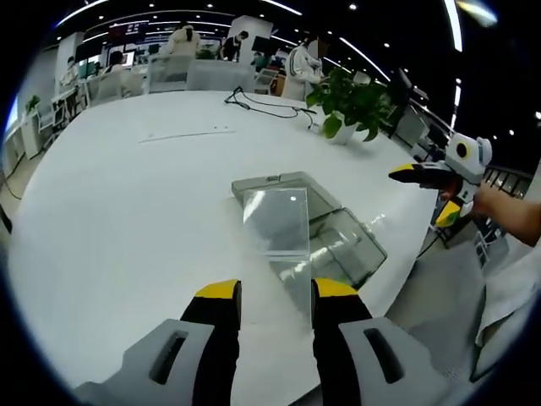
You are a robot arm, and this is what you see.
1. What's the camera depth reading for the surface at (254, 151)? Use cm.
43.1
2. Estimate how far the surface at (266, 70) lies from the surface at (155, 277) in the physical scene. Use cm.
295.5
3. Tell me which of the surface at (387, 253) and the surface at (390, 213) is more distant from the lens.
surface at (390, 213)
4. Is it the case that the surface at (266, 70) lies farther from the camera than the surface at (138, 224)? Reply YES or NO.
YES.
